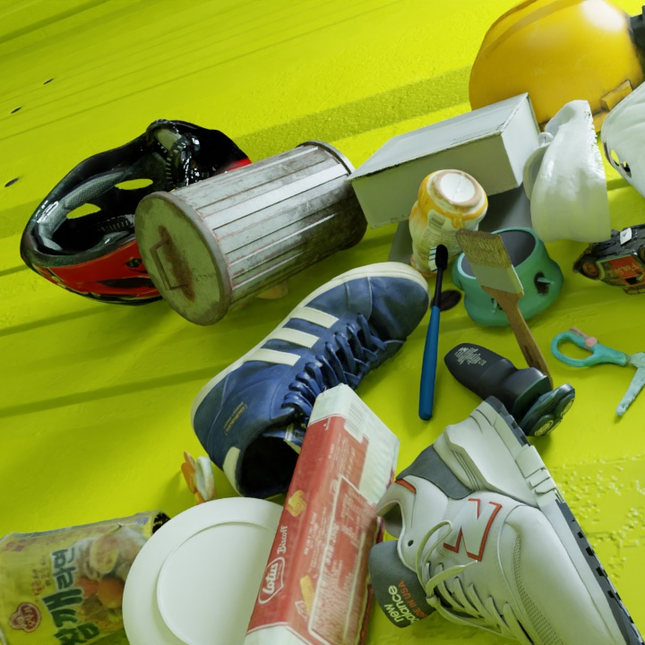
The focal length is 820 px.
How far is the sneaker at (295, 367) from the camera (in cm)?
65.2
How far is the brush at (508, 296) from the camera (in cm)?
58.2
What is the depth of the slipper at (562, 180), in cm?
73.6
